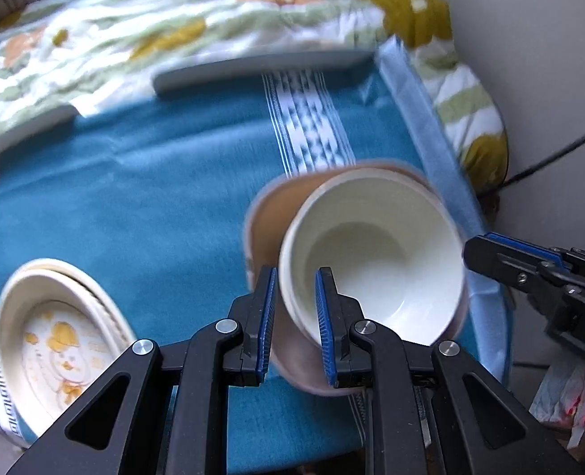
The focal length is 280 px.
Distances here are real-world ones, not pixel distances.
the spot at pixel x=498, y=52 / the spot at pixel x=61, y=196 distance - 110 centimeters
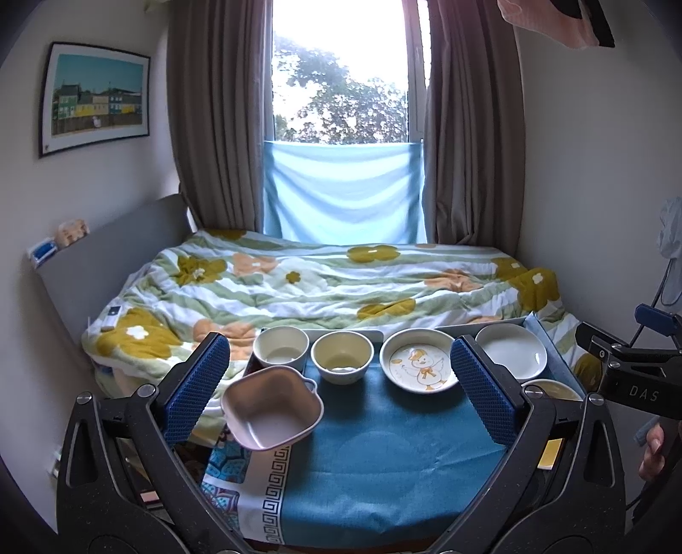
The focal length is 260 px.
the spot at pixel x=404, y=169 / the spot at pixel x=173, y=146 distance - 149 centimeters
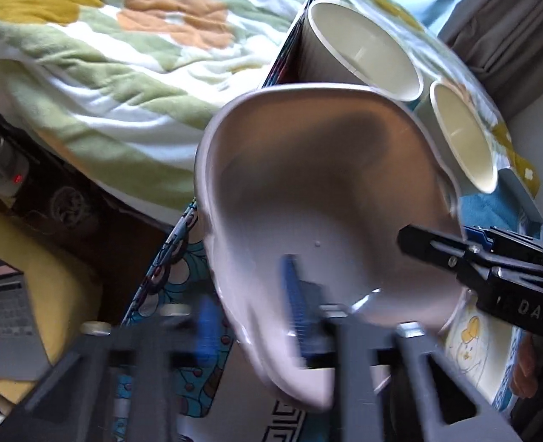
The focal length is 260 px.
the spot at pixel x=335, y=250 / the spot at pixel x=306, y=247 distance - 2 centimeters
